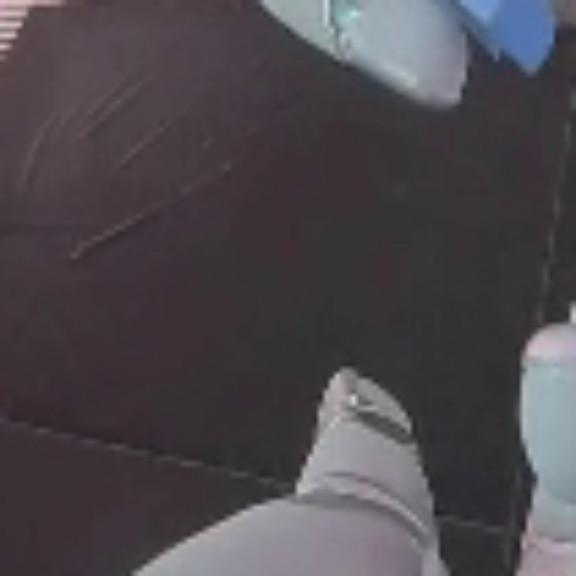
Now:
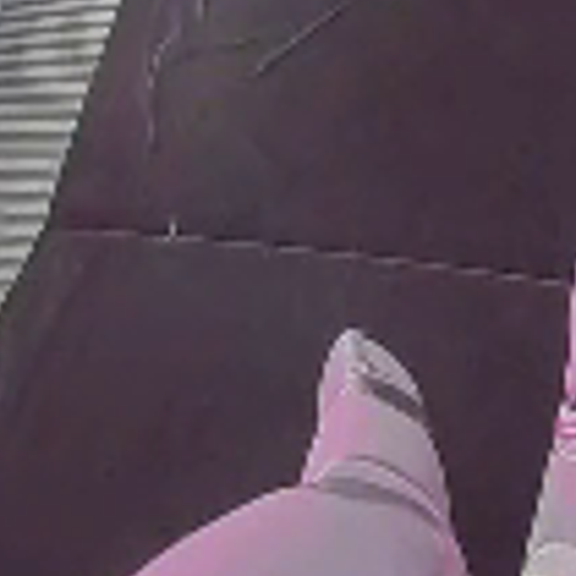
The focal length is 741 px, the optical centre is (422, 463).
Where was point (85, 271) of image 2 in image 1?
out of view
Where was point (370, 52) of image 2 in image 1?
[177, 260]
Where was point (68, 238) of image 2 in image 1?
out of view
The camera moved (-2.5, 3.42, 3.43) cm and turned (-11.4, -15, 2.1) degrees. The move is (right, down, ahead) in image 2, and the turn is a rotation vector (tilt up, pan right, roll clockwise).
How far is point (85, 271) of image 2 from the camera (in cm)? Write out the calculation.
Match in image 1: out of view, so can't triangulate
Estimated depth ≈ 112.1 cm
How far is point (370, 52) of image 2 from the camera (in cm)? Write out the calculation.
Match in image 1: (177, 260)
Lens distortion: too large to triangulate
Estimated depth ≈ 103.8 cm
